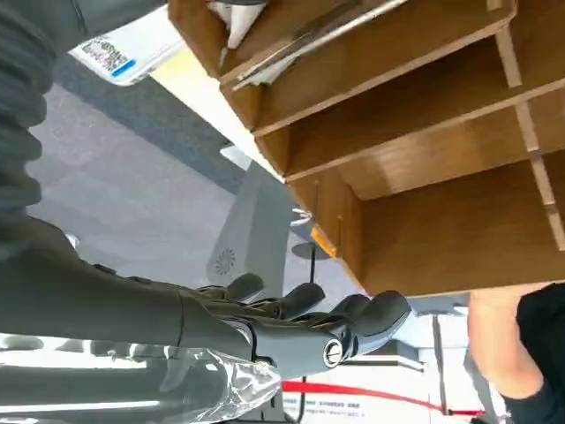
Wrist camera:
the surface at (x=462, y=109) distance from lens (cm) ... 14
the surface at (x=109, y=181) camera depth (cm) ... 202
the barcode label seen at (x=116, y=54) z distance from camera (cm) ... 22
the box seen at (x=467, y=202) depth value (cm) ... 20
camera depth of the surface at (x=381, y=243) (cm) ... 22
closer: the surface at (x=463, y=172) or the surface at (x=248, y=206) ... surface at (x=463, y=172)
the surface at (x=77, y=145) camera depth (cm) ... 177
